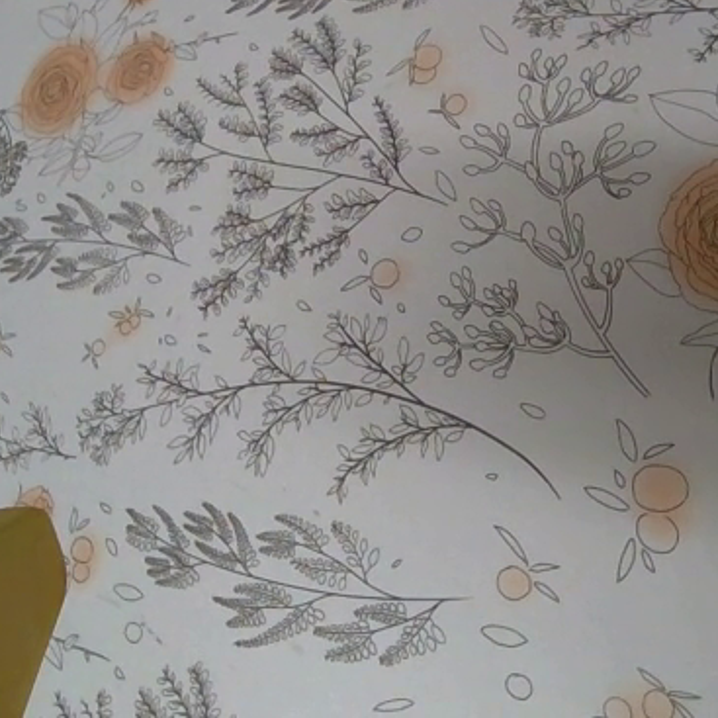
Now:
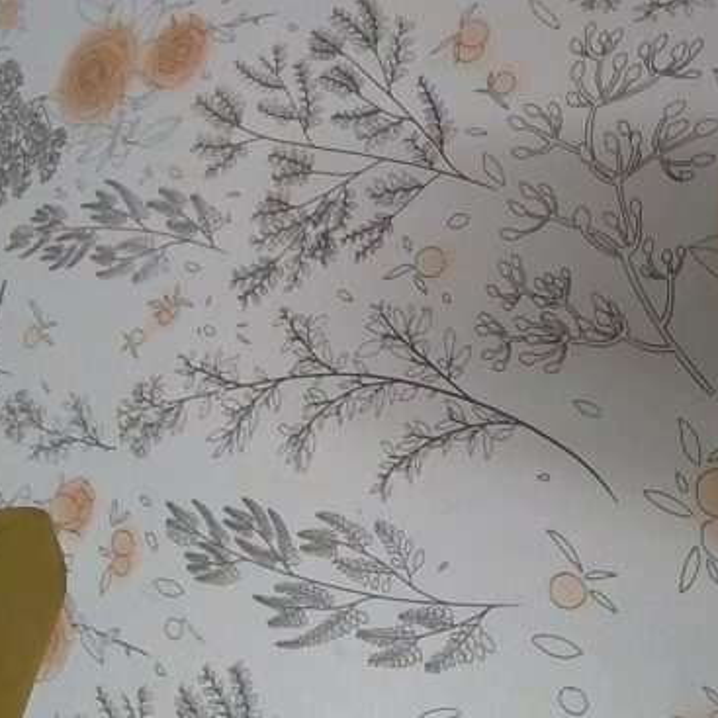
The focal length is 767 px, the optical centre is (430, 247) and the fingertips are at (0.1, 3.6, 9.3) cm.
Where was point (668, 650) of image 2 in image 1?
[606, 636]
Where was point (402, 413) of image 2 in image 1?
[357, 418]
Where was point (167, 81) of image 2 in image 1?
[129, 96]
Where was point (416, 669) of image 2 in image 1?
[370, 663]
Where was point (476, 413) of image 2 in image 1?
[428, 417]
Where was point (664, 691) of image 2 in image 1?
[602, 674]
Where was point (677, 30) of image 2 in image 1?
[616, 57]
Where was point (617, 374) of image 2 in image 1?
[560, 378]
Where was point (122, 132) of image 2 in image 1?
[83, 146]
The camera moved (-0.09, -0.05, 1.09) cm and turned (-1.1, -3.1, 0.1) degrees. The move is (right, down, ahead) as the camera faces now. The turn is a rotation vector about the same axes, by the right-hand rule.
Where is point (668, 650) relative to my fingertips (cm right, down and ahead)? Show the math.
In image 1: (606, 636)
Lens distortion: small
Without the rotation = (606, 636) rotated by (1.1, 3.1, -0.1) degrees = (649, 623)
Disparity in y = 623 - 650 = -27 px
Pixels from centre = 623 - 247 = 376 px
Depth = (focal length * move down - pixels from centre * move ahead) / disparity = (767 * (-0.05) - 376 * 1.09) / (-27) = (-38.35 - 409.84) / (-27) = -448.19 / (-27) = 16.6 cm
Right of the camera = (x - centre x) * depth / focal length = (668 - 430) * 16.6 / 767 = 5.2 cm
Down from the camera = (y - centre y) * depth / focal length = (650 - 247) * 16.6 / 767 = 8.7 cm
From the fingertips = (right, down, depth) - fingertips = (5.2, 8.7, 16.6) - (0.1, 3.6, 9.3) = (5.1, 5.1, 7.3) cm
If I closed now, would that point be between the fingertips? no
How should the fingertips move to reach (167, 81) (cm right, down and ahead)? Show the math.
In image 1: (129, 96)
Lens distortion: small
Without the rotation = (129, 96) rotated by (1.1, 3.1, -0.1) degrees = (175, 84)
Disparity in x = 175 - 167 = 8 px, too small to triangulate
Depth ≈ 27.9 cm
Right of the camera = (x - centre x) * depth / focal length = (167 - 430) * 27.9 / 767 = -9.6 cm
Down from the camera = (y - centre y) * depth / focal length = (81 - 247) * 27.9 / 767 = -6.0 cm
From the fingertips = (right, down, depth) - fingertips = (-9.6, -6.0, 27.9) - (0.1, 3.6, 9.3) = (-9.7, -9.6, 18.6) cm
If I closed now, would that point be between the fingertips? no
